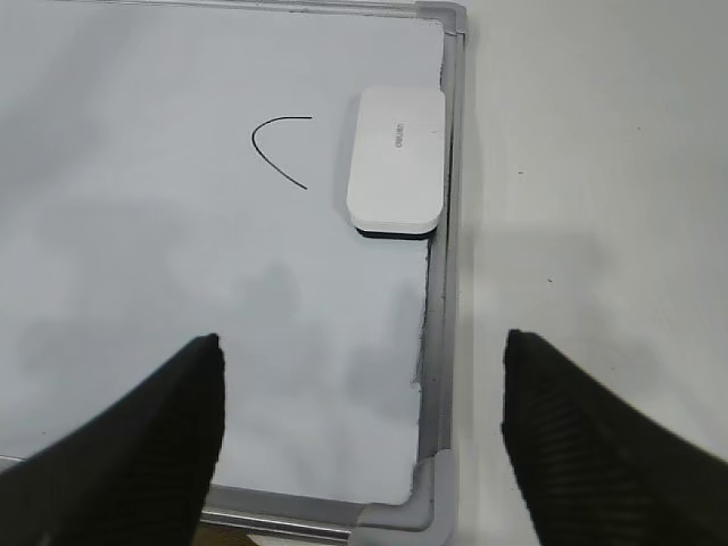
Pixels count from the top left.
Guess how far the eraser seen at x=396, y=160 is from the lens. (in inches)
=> 14.2 in
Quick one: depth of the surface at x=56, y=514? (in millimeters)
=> 61 mm
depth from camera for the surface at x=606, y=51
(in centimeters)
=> 47.8 cm
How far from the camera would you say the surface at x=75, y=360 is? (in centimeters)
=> 31.7 cm
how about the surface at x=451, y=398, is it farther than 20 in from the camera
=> no
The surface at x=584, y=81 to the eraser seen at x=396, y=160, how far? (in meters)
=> 0.201 m
